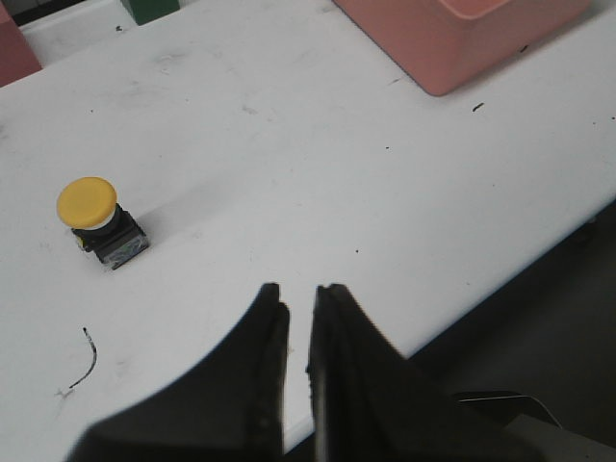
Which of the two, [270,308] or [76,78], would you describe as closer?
[270,308]

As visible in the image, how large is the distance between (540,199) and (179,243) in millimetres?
304

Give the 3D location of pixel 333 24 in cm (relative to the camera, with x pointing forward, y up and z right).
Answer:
(50.0, 19.5, 2.6)

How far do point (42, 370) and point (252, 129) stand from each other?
25.2 centimetres

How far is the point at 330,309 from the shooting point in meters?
0.108

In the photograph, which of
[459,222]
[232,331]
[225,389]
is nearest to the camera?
[225,389]

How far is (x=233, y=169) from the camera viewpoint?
415 millimetres

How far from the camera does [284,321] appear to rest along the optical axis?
0.107 metres

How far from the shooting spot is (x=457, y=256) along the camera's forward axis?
378 millimetres

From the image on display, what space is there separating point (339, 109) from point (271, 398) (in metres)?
0.388

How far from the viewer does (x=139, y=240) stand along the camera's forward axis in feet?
1.188

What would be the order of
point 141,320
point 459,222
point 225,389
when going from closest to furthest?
point 225,389, point 141,320, point 459,222

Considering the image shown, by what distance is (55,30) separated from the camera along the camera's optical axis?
1.609 ft

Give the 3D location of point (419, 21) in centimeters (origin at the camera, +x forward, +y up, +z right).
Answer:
(40.6, 16.0, 9.4)

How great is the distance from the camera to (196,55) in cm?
47.8

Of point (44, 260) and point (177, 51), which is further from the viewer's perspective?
point (177, 51)

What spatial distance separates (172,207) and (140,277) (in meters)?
0.064

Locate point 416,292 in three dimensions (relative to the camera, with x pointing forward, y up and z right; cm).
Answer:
(36.4, -6.4, 8.3)

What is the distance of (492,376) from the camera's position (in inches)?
35.72

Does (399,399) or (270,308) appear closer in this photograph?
(399,399)

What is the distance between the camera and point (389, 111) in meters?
0.447

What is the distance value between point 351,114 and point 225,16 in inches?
7.18

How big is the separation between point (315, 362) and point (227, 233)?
28.0 centimetres
